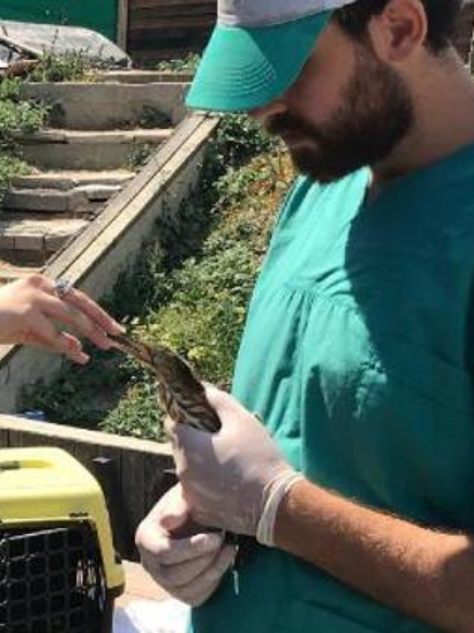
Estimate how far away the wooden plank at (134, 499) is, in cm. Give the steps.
Endpoints: (132, 451), (138, 560)
Actual size ≈ 35.4 cm
Size in the image = √((138 − 132)² + (560 − 451)²) = 109 px
Focal length ≈ 1120 px
Depth = focal length × actual size ÷ size in the image = 1120 × 35.4 ÷ 109 = 363.7 cm
